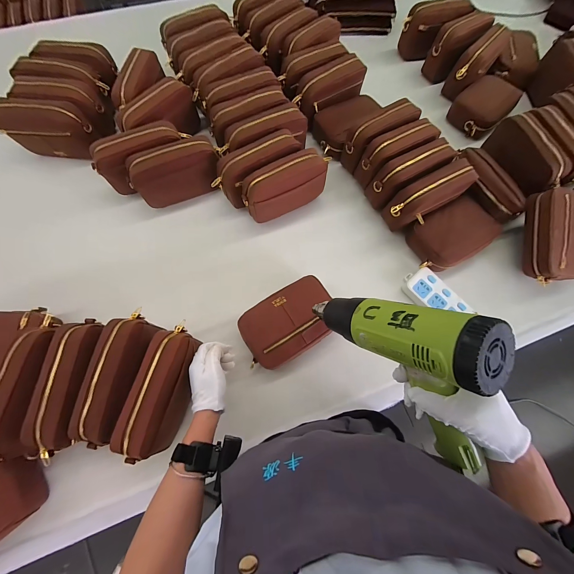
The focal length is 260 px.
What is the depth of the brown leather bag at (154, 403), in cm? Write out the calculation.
Edge pixels: (183, 327), (126, 463)
Physical size ≈ 25.2 cm
Size in the image = √((183 - 126)² + (463 - 327)²) = 147 px
Distance = focal length · physical size / size in the image = 260 · 25.2 / 147 = 44.6 cm
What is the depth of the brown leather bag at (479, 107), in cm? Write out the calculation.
Edge pixels: (456, 129), (508, 82)
Physical size ≈ 19.6 cm
Size in the image = √((508 - 456)² + (129 - 82)²) = 70 px
Distance = focal length · physical size / size in the image = 260 · 19.6 / 70 = 72.8 cm
